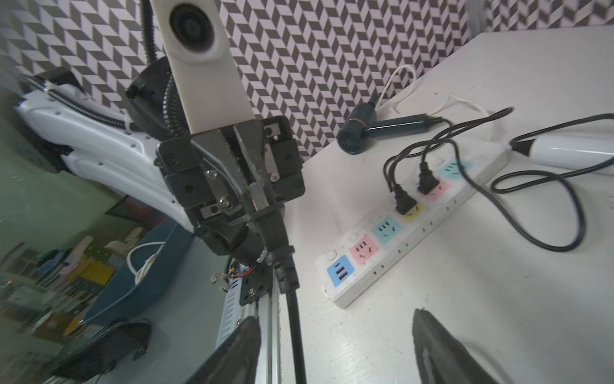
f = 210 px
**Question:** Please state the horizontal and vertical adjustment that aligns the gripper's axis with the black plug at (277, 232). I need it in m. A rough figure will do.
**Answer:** 0.03 m left and 0.03 m up, then it's aligned.

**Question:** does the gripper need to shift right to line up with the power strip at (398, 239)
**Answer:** Yes

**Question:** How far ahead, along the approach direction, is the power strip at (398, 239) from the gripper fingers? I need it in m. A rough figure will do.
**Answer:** 0.17 m from the fingertips.

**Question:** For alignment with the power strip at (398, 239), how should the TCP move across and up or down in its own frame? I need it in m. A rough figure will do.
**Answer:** The in-plane displacement from the gripper axis to the power strip at (398, 239) amounts to 0.09 m right and 0.08 m down.

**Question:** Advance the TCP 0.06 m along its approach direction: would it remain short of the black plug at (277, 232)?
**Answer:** No

